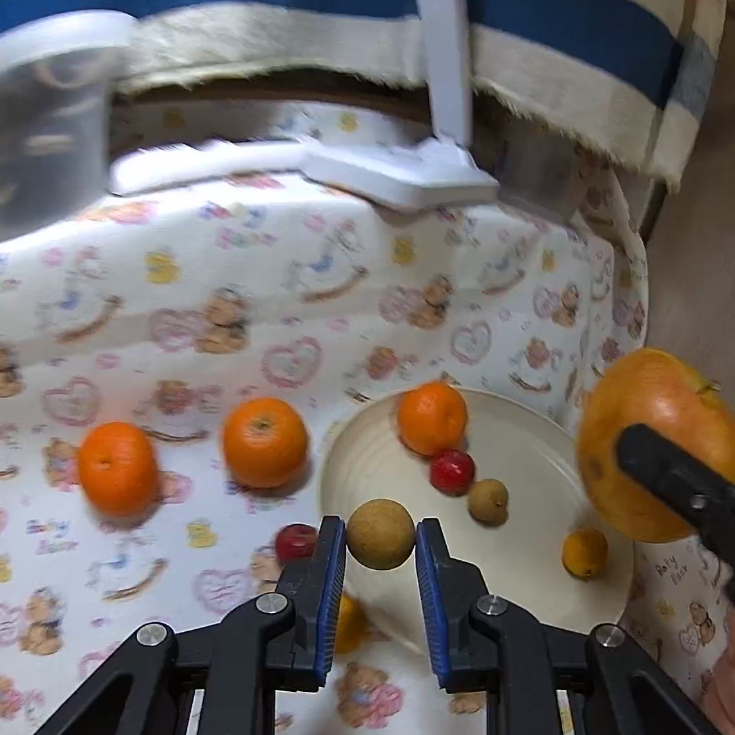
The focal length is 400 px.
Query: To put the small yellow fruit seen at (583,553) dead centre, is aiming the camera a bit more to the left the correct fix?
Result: no
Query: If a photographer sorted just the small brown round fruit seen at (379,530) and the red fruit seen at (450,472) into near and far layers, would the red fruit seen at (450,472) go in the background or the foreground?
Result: the background
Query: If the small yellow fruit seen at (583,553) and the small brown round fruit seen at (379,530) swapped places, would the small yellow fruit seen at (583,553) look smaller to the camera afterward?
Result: no
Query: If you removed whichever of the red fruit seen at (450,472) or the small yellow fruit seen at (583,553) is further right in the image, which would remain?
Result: the red fruit
